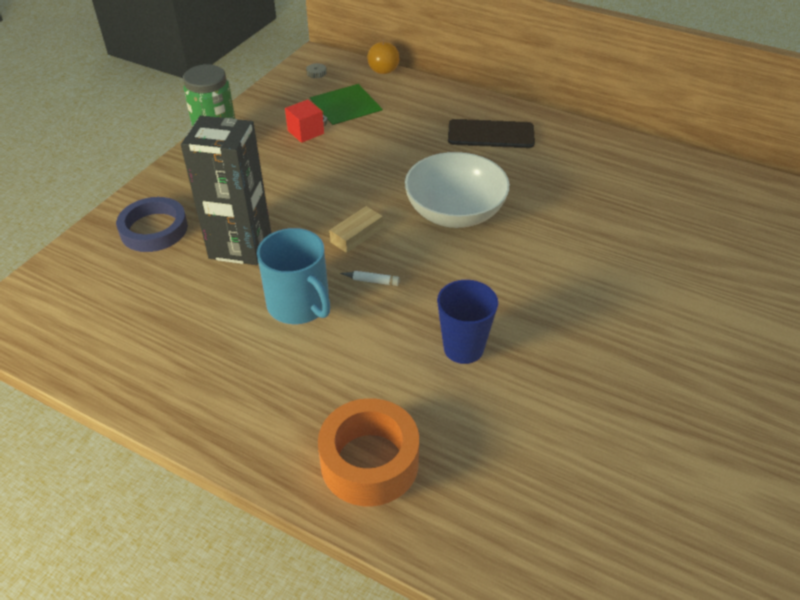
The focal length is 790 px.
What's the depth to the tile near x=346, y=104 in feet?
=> Roughly 4.7 feet from the viewpoint.
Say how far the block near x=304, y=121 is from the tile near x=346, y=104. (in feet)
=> Just about 0.4 feet.
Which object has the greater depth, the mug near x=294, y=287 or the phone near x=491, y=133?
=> The phone is the farther one.
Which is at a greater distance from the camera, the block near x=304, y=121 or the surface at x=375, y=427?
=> The block near x=304, y=121.
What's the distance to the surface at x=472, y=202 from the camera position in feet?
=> I'd say 4.1 feet.
